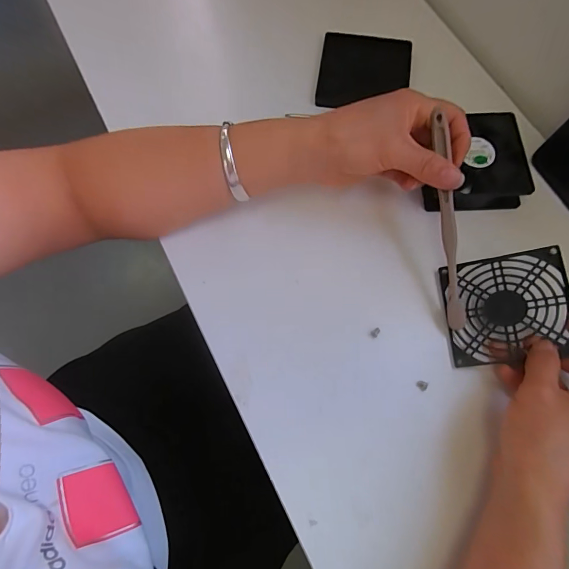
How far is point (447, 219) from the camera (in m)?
0.289
